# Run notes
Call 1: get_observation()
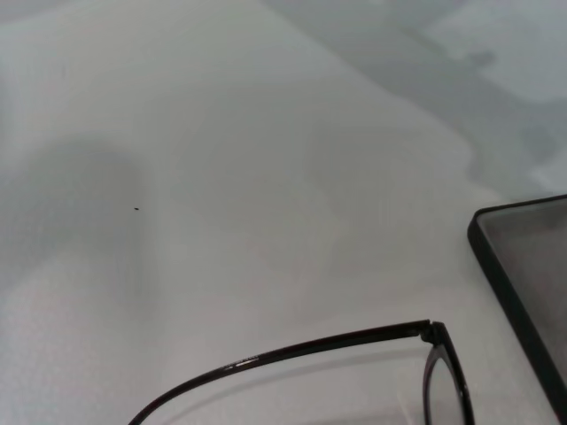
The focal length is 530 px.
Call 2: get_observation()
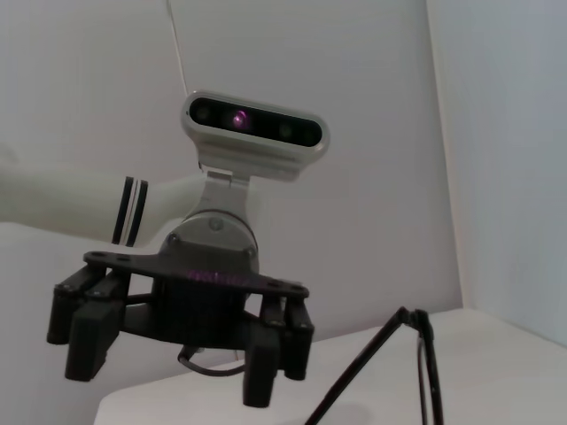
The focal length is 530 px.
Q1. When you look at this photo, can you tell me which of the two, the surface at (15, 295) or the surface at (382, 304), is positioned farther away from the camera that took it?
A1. The surface at (382, 304)

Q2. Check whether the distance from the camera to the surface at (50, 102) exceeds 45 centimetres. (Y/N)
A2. Y

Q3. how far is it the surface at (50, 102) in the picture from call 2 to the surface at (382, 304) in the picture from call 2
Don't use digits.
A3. Fifty-six centimetres

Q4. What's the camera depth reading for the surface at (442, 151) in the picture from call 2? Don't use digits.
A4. Eighty-seven centimetres

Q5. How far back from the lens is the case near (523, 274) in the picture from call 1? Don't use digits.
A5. Twenty-seven centimetres

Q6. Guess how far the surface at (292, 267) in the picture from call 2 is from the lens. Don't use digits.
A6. Eighty centimetres

